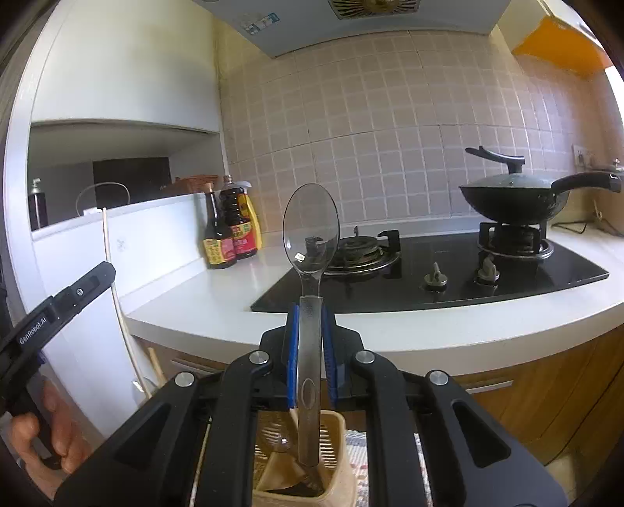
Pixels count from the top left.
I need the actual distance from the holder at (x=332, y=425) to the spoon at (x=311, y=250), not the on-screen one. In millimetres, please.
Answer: I'd say 122mm.
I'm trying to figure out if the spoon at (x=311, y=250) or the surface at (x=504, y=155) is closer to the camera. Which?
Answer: The nearer one is the spoon at (x=311, y=250).
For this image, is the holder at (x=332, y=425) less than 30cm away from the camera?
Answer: Yes
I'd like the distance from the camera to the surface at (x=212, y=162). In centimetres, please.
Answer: Its depth is about 88.2cm.
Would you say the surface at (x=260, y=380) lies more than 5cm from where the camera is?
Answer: Yes
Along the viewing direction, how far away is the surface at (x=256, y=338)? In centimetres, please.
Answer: Its depth is about 31.6cm.
